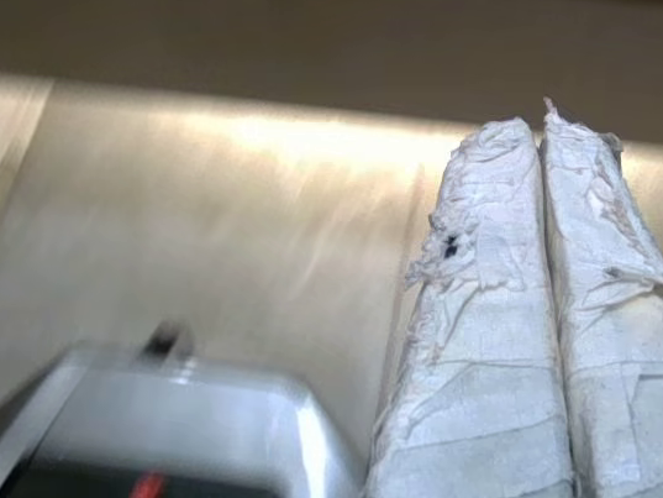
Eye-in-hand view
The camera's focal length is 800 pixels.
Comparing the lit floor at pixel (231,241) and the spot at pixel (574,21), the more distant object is the lit floor at pixel (231,241).
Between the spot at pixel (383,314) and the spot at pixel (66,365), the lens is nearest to the spot at pixel (66,365).
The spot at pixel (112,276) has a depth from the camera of 46.3 in.
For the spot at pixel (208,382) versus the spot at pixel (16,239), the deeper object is the spot at pixel (16,239).
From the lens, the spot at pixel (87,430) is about 33.1 in away.
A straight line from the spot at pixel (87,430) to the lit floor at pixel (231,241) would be 15.1 in long.
